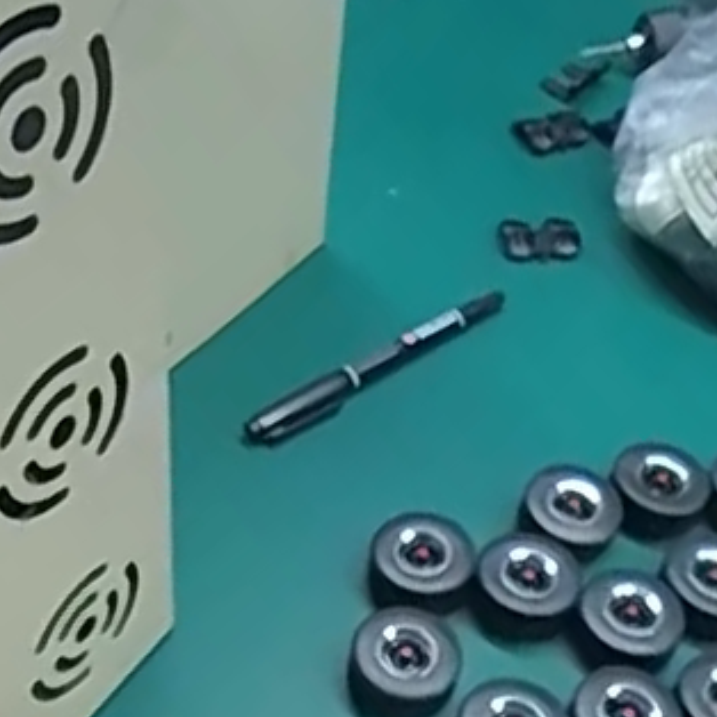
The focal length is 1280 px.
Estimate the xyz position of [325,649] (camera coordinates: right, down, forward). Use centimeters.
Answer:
(-1.2, 10.1, 43.9)

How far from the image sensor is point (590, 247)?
0.605 metres

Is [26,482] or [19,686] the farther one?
[19,686]

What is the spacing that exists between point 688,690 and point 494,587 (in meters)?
0.075

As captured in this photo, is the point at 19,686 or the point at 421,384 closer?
the point at 19,686

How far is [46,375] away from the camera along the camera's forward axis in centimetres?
30.1

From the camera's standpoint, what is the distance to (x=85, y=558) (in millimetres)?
362

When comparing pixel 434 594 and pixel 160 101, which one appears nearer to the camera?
pixel 160 101

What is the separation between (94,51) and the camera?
26.2 centimetres

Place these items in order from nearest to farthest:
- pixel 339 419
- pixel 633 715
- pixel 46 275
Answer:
pixel 46 275 → pixel 633 715 → pixel 339 419

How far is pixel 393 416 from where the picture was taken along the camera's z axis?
0.523m

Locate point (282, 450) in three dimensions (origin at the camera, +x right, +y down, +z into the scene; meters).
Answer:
(-0.030, 0.037, 0.504)

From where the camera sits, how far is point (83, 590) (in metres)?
0.370

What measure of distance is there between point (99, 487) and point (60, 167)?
4.26 inches

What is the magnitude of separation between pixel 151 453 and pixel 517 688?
154mm

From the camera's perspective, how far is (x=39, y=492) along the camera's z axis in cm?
32.1

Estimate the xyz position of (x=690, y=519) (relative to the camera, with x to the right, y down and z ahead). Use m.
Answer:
(0.128, 0.062, 0.486)

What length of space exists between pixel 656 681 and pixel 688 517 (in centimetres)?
7.8

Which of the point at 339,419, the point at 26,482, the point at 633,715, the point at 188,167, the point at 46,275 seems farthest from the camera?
the point at 339,419

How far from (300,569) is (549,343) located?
0.168m

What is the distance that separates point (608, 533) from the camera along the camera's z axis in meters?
0.477

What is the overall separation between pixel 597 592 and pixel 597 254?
20.3 cm

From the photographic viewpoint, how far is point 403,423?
52.1cm
